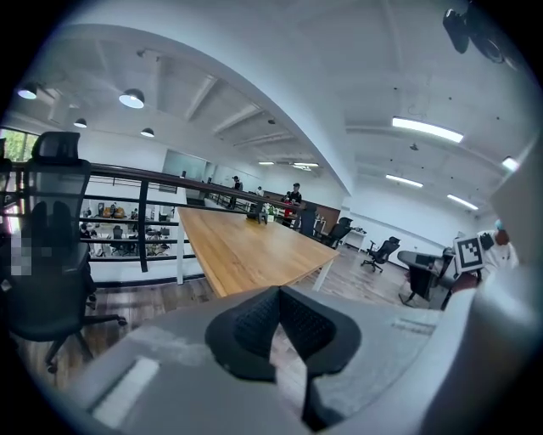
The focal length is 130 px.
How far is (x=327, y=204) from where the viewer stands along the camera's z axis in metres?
5.497

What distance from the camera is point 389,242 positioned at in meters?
2.540

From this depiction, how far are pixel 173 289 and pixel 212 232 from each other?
87.2cm

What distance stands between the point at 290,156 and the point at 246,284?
6.233 meters

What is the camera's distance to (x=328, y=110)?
1973mm

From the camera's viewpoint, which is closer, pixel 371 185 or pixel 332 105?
pixel 332 105

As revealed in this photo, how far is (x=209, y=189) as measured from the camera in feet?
3.825

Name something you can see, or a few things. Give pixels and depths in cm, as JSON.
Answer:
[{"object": "table", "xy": [245, 246], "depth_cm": 62.8}]

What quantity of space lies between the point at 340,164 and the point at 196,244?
12.074ft

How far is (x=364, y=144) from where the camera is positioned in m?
2.958

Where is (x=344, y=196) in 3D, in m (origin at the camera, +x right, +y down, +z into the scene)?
(2.979, -0.984, 5.123)

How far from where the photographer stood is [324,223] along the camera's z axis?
551.0cm

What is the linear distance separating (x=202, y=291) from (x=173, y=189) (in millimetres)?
6480

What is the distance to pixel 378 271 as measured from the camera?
2883 millimetres

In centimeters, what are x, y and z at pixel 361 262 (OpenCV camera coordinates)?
(258.2, 128.9, 334.0)

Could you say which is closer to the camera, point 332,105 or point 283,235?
point 283,235

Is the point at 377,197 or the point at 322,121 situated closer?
the point at 322,121

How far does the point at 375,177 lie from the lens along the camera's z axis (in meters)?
4.239
